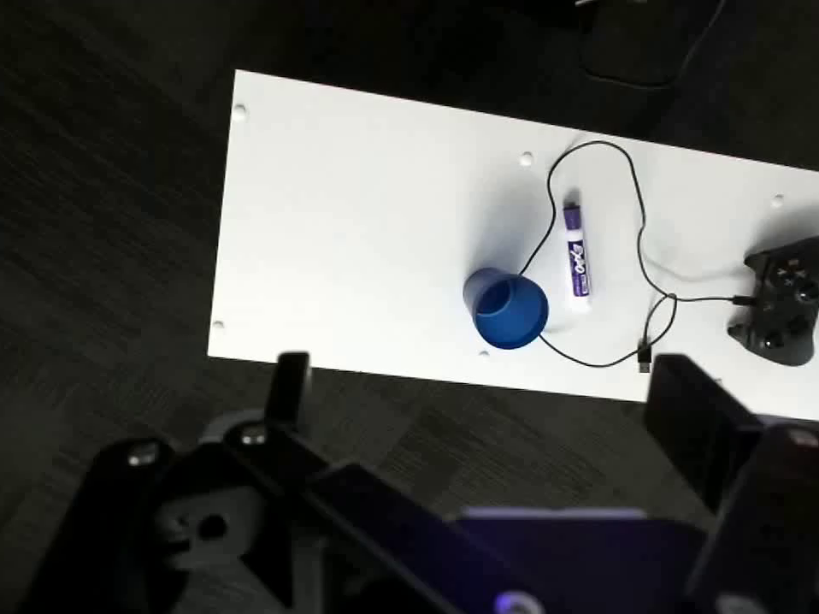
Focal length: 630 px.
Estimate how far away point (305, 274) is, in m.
0.68
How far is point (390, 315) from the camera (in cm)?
69.6
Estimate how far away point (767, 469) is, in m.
0.10
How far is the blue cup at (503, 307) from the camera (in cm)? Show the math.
Real size ≈ 7.5 cm
Endpoints: (492, 345), (514, 274)
Size in pixels = √((514 − 492)² + (345 − 274)²) = 74 px
Distance from the camera = focal length × real size ÷ size in pixels = 630 × 7.5 ÷ 74 = 63.9 cm
